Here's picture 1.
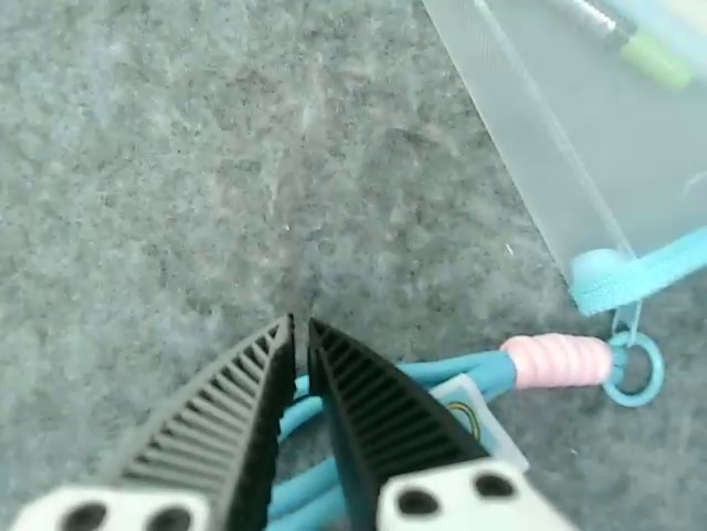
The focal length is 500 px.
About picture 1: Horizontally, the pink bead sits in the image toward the right.
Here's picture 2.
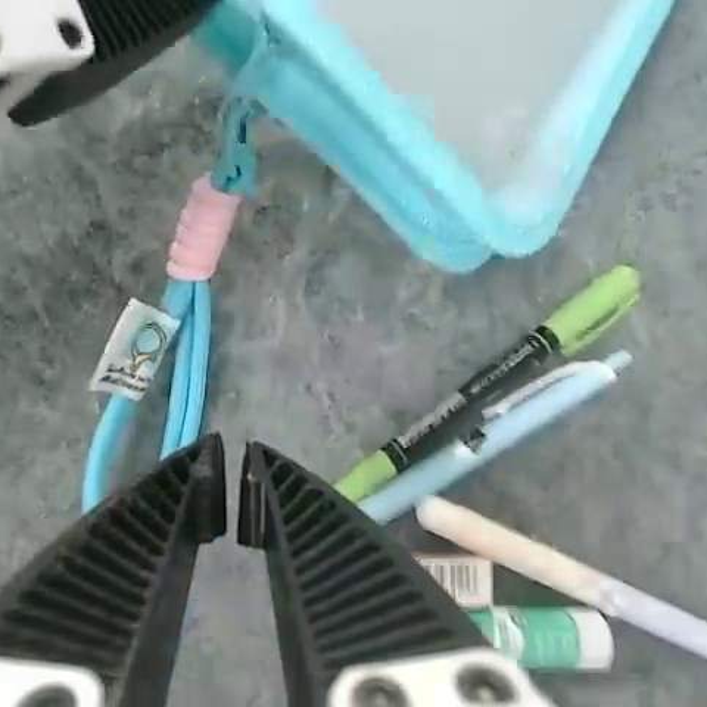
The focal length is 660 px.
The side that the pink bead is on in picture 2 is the left.
